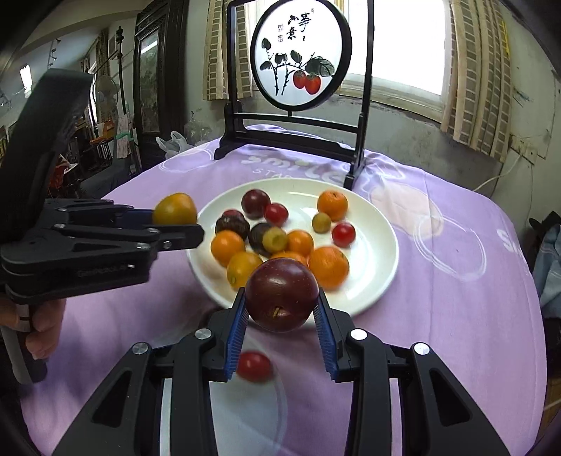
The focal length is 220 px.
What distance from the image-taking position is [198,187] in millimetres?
388

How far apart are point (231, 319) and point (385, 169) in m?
0.489

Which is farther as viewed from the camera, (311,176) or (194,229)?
(311,176)

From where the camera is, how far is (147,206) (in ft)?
1.131

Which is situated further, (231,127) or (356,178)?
(231,127)

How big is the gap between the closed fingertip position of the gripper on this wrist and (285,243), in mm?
94

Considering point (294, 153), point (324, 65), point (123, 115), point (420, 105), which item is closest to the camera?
point (324, 65)

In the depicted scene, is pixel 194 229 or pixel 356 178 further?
pixel 356 178

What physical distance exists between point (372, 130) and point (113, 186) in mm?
1892

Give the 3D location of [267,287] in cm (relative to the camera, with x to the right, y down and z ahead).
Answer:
(-0.6, 2.3, 9.9)

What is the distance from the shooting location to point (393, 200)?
0.351 meters

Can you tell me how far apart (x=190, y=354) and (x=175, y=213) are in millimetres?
114

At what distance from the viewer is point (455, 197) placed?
1.189 ft

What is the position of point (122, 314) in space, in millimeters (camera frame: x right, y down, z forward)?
(-185, 88, 189)

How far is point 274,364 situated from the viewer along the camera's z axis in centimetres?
16.7

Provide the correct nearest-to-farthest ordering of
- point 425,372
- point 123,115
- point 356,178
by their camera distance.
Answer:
point 425,372
point 356,178
point 123,115

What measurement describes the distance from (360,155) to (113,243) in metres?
0.440

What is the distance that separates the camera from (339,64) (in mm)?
276

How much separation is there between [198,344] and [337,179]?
40.4 cm

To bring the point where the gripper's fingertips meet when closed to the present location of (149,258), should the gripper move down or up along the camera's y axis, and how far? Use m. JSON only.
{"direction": "up", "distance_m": 0.028}

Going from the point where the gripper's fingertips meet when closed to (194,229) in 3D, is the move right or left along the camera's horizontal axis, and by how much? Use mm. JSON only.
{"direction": "left", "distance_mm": 65}

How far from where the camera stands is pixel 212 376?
0.203 feet

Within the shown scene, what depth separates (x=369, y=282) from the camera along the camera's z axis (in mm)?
214

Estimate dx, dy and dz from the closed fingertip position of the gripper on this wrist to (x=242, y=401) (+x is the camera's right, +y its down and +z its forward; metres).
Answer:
(-0.034, 0.098, 0.011)

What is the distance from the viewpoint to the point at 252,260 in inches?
8.03

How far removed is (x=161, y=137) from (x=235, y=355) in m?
1.676

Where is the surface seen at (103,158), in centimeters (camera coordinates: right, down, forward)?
(-259.6, -117.2, 219.3)
